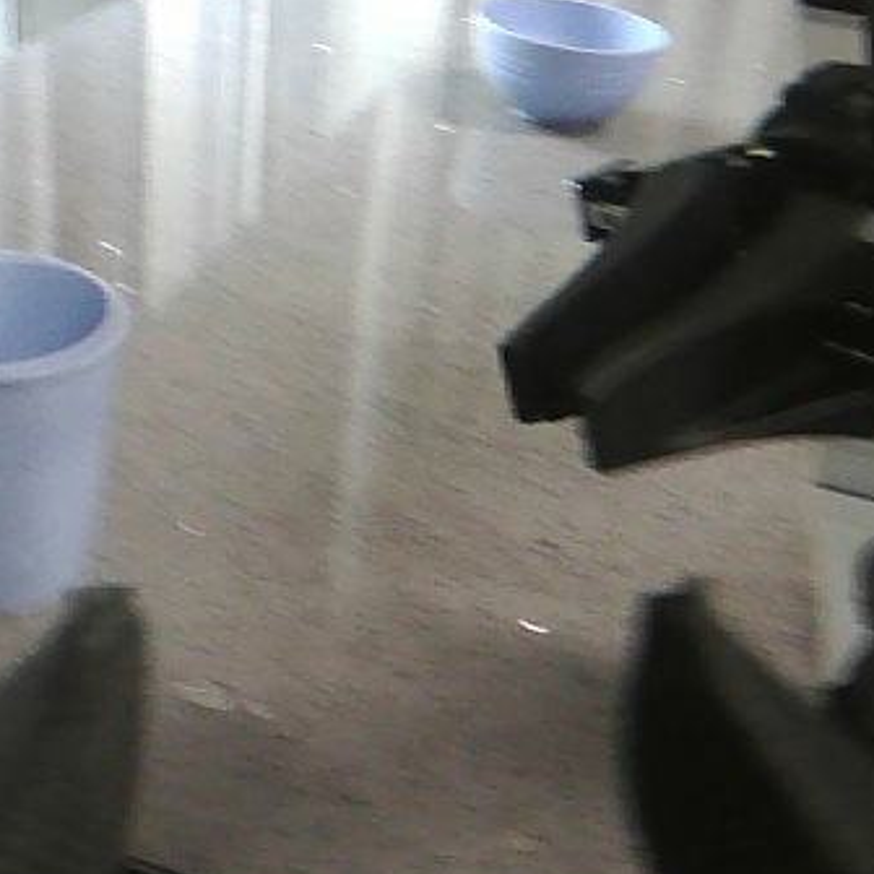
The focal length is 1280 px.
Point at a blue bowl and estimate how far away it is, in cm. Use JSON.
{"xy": [568, 61], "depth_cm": 90.2}
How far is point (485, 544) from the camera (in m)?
0.515
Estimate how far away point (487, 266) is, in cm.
73.9
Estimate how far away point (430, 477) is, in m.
0.551
